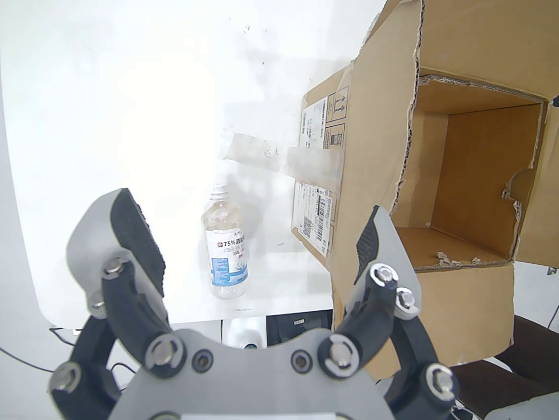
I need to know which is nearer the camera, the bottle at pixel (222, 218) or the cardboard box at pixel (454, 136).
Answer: the bottle
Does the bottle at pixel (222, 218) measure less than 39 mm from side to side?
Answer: no
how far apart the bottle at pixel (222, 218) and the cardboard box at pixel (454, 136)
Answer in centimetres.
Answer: 45.3 cm
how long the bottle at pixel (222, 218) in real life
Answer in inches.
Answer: 7.2 in
